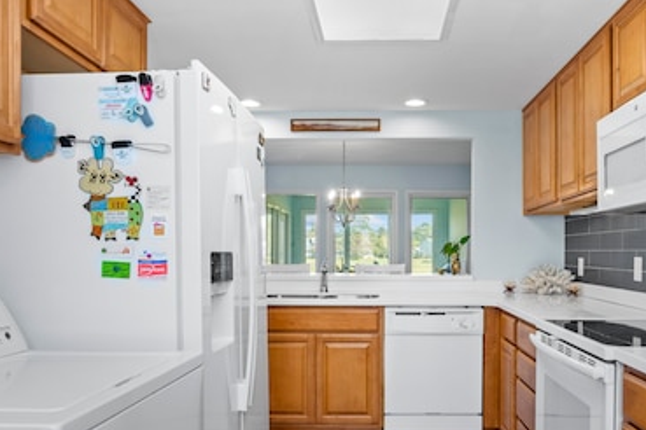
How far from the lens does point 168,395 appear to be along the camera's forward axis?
1449 mm

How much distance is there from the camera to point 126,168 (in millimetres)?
1744

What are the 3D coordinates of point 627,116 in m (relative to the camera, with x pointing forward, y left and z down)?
(1.97, -1.11, -0.36)

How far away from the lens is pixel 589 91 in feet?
8.43

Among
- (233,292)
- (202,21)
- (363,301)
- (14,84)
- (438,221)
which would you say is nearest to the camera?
(14,84)

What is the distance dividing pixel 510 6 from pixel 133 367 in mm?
1884

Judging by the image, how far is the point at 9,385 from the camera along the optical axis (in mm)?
1277

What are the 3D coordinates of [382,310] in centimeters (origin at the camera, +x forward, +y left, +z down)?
(338, -37, 59)

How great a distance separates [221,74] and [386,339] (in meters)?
1.79

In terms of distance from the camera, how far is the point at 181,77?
5.84 feet

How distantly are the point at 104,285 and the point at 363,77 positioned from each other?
198 centimetres

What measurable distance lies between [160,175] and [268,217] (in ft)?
15.4

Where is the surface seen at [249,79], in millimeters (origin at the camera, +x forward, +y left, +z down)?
(3292, 397, -752)

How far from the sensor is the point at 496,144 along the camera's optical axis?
3824mm

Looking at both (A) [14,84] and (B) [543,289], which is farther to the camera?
(B) [543,289]

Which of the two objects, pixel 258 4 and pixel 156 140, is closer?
pixel 156 140

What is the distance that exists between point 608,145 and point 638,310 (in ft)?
2.98

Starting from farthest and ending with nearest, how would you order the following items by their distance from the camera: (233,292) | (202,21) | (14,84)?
1. (202,21)
2. (233,292)
3. (14,84)

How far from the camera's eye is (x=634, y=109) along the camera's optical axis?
1919 millimetres

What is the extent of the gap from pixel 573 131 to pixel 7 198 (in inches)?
96.7

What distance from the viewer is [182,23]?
8.34 ft

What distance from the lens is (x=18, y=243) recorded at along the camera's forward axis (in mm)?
1774

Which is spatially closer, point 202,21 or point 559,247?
point 202,21
